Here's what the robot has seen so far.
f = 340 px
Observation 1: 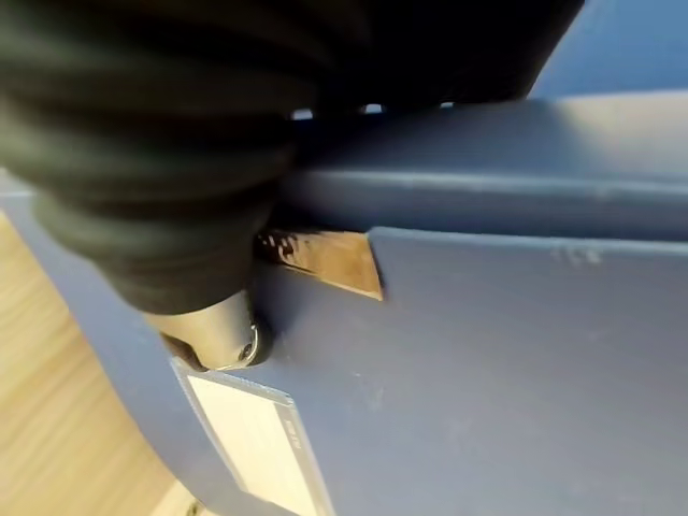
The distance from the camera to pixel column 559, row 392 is 0.064 m.
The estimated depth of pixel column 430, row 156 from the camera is 0.063 m.
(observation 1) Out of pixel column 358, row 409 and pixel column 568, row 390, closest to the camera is pixel column 568, row 390.
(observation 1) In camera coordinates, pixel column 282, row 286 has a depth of 0.084 m.
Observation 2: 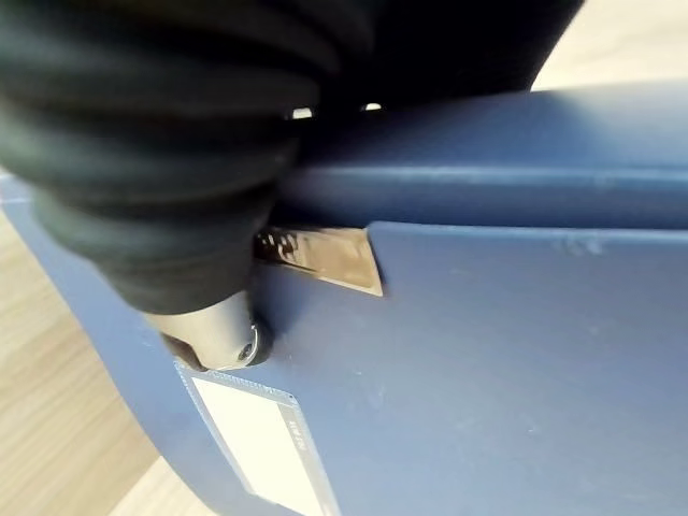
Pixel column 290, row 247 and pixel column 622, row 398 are 0.069 m apart.
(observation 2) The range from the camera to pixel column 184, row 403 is 0.143 m.
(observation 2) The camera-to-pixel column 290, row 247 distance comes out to 0.073 m.
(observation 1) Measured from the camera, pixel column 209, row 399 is 0.136 m away.
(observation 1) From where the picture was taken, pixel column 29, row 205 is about 0.126 m away.
